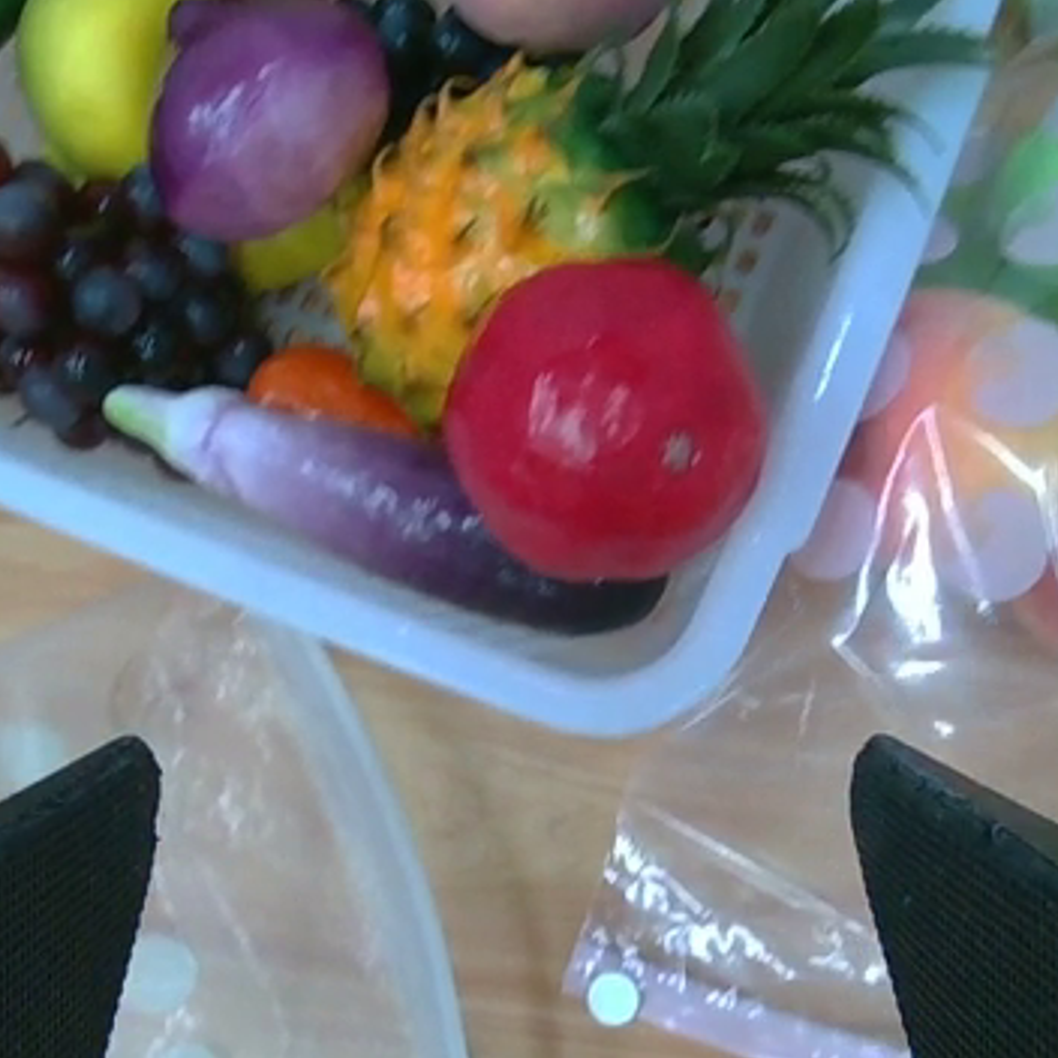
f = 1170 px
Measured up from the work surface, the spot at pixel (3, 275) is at 98 mm.
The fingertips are 230 mm off the work surface.
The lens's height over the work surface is 378 mm.
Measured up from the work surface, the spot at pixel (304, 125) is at 114 mm.
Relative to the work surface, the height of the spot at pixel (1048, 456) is 107 mm.
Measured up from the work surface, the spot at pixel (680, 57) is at 108 mm.
